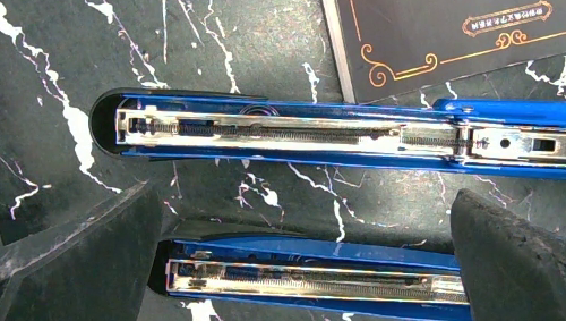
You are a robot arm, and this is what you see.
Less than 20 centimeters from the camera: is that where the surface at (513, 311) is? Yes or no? Yes.
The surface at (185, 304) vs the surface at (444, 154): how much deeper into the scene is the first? 3.6 centimeters.
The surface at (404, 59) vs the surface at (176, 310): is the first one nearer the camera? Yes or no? Yes.
